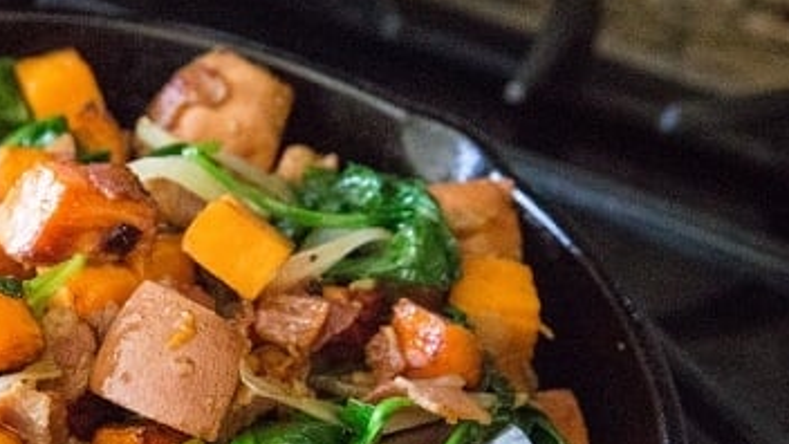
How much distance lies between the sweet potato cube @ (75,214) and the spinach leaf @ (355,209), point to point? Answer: Approx. 7.4 cm.
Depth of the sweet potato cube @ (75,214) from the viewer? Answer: Approx. 51.1 cm.
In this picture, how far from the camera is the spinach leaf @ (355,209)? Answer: Approx. 54.9 cm.
